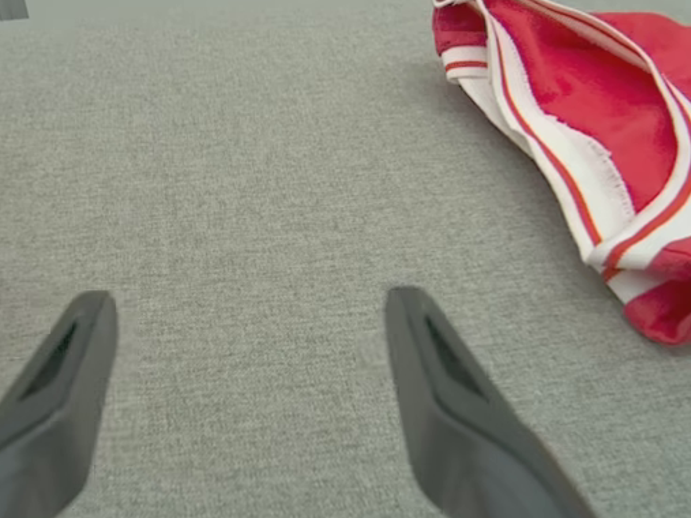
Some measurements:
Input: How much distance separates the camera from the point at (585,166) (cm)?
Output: The camera sees the point at (585,166) at a depth of 24.9 cm.
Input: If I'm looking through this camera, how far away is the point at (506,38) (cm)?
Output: The camera is separated from the point at (506,38) by 29.7 cm.
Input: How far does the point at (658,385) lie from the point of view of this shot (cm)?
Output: Measured from the camera, the point at (658,385) is 21.2 cm away.
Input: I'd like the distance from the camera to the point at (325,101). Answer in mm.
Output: The point at (325,101) has a depth from the camera of 314 mm.
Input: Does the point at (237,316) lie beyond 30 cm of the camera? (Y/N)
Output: N.
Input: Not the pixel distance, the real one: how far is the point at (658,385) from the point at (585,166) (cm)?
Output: The real-world distance between the point at (658,385) and the point at (585,166) is approximately 7.8 cm.
